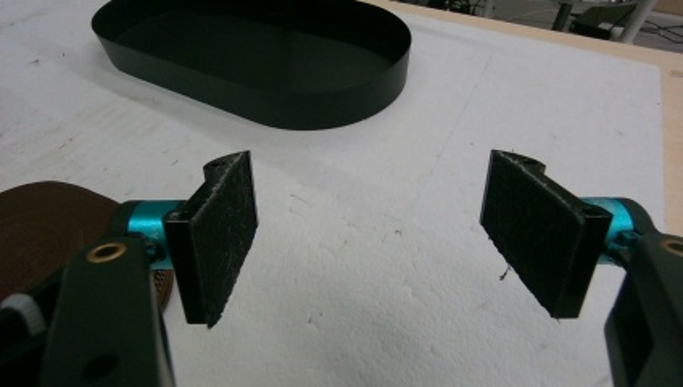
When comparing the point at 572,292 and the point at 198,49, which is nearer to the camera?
the point at 572,292

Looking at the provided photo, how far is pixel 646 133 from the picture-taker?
229mm

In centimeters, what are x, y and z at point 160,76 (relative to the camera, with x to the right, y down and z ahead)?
(-14.2, -9.2, 27.4)

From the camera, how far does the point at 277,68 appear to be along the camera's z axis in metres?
0.30

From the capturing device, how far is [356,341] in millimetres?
147

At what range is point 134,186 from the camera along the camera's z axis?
8.32 inches

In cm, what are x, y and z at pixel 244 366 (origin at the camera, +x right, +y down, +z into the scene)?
(-4.0, 7.1, 14.2)

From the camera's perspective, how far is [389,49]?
303 mm

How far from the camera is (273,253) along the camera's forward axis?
0.18 metres

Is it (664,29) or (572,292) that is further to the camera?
(664,29)

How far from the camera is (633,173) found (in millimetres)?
206

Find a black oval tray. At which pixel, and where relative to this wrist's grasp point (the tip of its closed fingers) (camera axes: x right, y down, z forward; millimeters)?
(322,104), offset (-21, -64, 114)

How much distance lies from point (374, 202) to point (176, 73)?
18.0 centimetres

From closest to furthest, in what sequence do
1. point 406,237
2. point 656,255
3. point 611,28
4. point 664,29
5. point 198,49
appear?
1. point 656,255
2. point 406,237
3. point 198,49
4. point 611,28
5. point 664,29

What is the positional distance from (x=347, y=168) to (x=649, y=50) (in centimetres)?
30.0

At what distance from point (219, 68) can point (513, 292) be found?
0.28 meters

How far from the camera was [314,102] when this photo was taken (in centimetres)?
22.5

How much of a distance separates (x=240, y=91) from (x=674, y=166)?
0.892 feet
